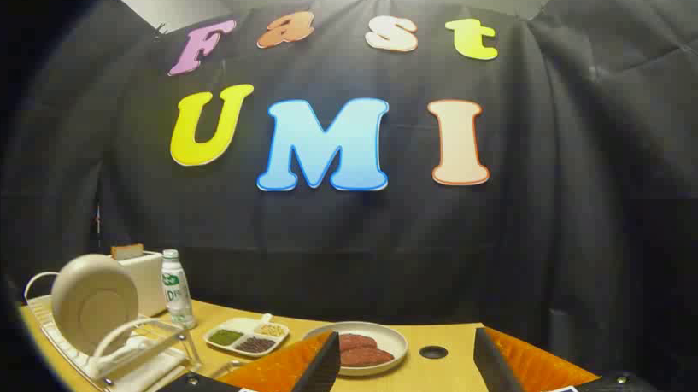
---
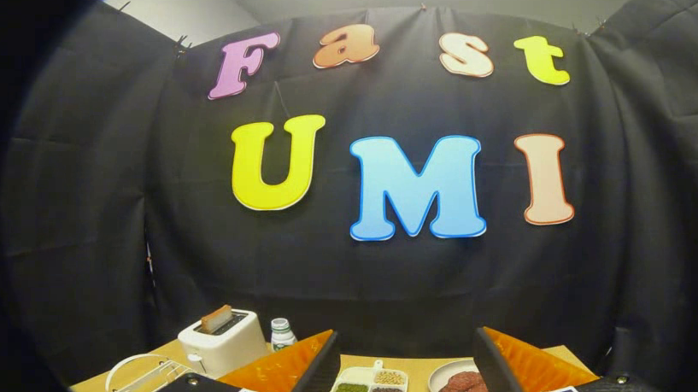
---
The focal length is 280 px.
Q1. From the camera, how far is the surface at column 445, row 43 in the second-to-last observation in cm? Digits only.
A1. 79.4

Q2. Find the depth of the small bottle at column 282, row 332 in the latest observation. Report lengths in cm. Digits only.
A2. 48.3

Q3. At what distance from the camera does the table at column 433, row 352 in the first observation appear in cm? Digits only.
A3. 42.9

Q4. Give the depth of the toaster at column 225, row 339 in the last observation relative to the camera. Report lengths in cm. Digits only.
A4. 44.6

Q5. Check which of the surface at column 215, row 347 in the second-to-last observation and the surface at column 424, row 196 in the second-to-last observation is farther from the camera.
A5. surface at column 424, row 196 in the second-to-last observation

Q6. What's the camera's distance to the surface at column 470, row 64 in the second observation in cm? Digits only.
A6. 72.8

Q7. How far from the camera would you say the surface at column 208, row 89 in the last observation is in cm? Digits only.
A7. 90.0

